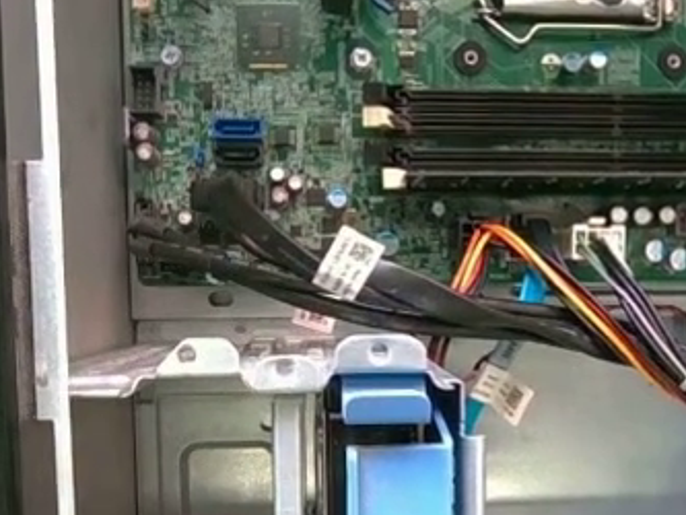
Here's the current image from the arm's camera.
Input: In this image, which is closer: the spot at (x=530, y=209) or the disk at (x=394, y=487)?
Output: The disk at (x=394, y=487)
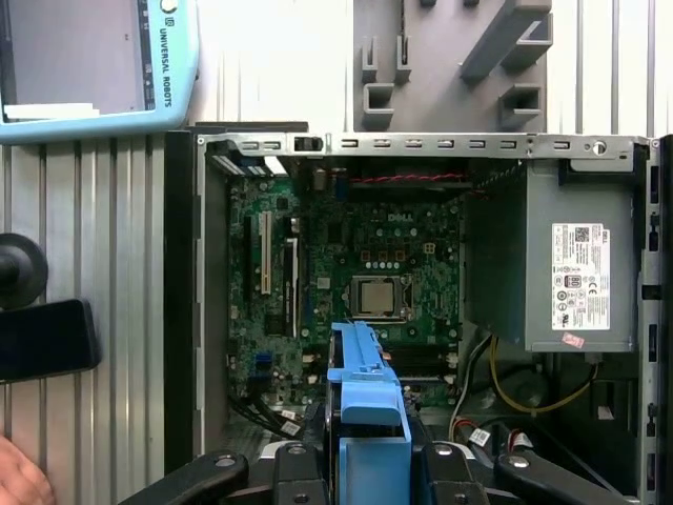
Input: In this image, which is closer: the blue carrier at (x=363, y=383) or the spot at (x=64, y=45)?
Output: The blue carrier at (x=363, y=383)
